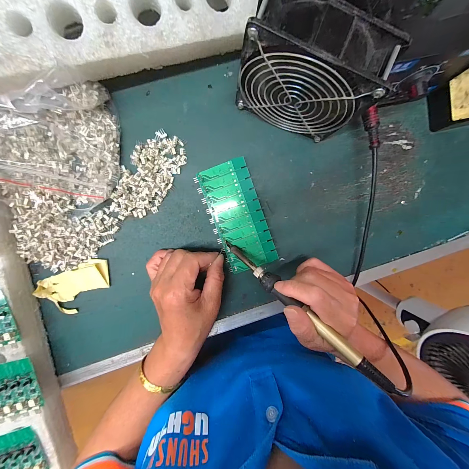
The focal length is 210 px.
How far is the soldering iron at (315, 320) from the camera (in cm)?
22.2
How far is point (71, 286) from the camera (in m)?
0.252
